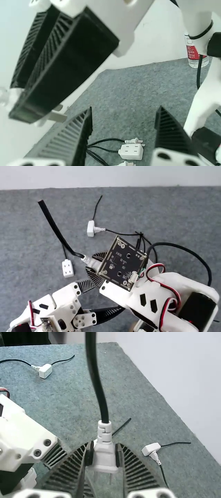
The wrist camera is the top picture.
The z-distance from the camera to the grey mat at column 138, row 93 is 551 millimeters.
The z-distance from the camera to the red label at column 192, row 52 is 496 millimeters.
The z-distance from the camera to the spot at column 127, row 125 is 446 millimeters.
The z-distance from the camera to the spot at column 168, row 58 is 652 millimeters.
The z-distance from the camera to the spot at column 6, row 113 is 476 millimeters.
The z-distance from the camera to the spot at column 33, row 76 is 75 millimeters.
